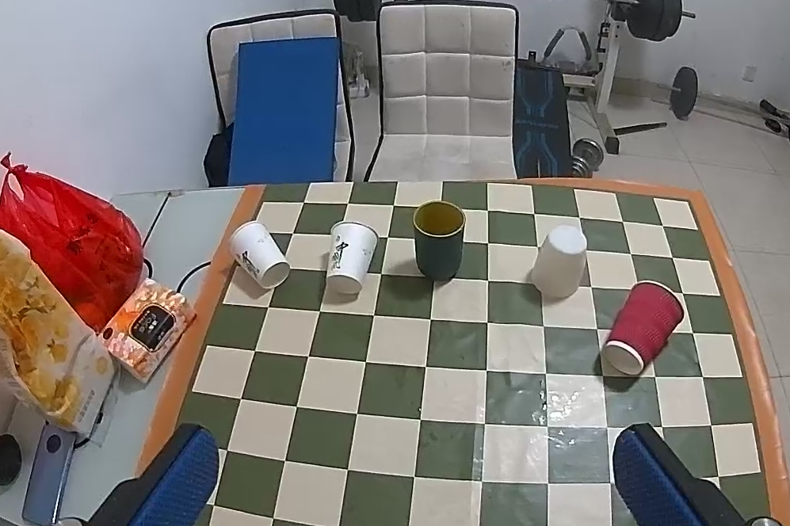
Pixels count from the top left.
If the red bag seen at <85, 245> were shoved to the left across the picture, would it head toward the edge or the middle?

the edge

Where would you grab the phone seen at <55, 446>, its left or right side, to pull it in toward the middle of the image?

right

From which side should air be blown at the snack bag seen at <6, 310> to move it toward the photo's middle, left or right?

left

